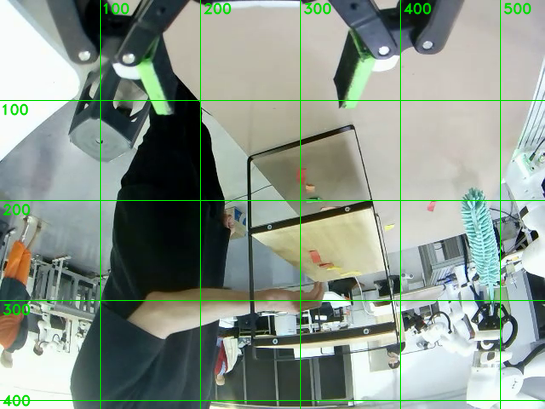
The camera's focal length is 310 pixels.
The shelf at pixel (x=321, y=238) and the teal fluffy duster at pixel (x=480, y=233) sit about 0.45 metres from each other.
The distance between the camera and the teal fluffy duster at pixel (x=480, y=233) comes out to 0.65 metres.
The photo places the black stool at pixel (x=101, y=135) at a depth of 1.07 metres.
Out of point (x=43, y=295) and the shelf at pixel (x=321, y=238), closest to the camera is the shelf at pixel (x=321, y=238).
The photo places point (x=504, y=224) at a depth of 2.05 metres.
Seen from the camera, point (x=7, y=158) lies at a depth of 1.72 metres.
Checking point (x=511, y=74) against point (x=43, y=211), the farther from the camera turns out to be point (x=43, y=211).
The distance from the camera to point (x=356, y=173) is 0.66 metres.
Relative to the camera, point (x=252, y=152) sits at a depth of 0.58 metres.
